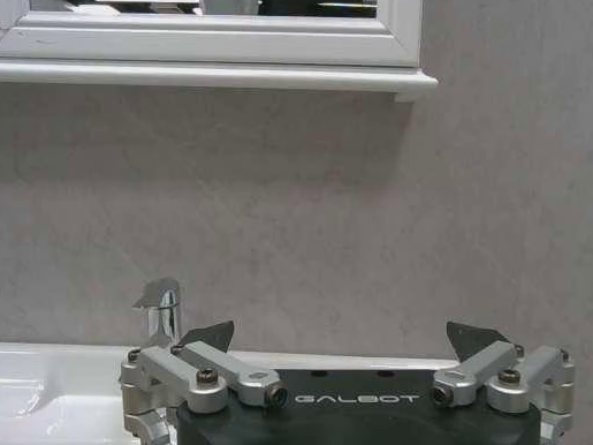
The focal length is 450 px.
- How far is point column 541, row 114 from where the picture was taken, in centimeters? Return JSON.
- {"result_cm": 59.1}
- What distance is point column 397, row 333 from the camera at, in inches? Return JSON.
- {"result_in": 25.6}
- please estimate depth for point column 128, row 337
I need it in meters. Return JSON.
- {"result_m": 0.680}
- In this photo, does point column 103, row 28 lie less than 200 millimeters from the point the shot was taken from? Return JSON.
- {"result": false}
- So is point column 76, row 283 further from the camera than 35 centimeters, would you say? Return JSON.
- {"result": true}
